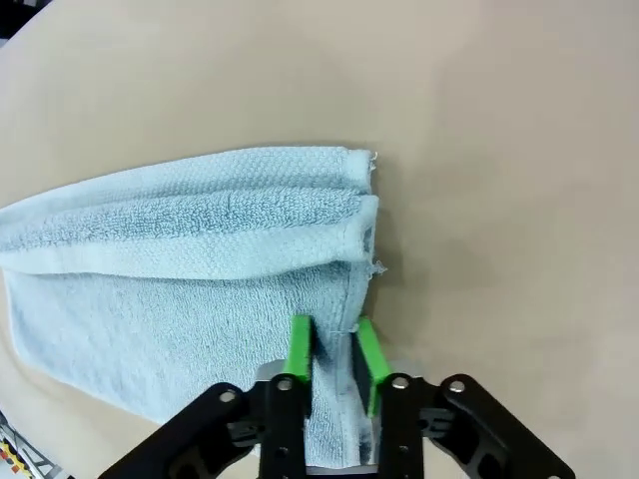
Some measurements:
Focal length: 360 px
The spot at pixel (224, 116) further away than the spot at pixel (442, 444)? Return a boolean. True
How far is the towel at (191, 259) from where the picture was taken? No need to be exact. 146 mm
Find the distance between the spot at pixel (630, 235) and the camera. No need to be exact. 107 mm
What is the true 3D distance from the spot at pixel (272, 138) to the spot at pixel (630, 235)? No need to be exact. 154 mm
what is distance of the spot at pixel (132, 251) to the camera
No need to be exact. 156 mm
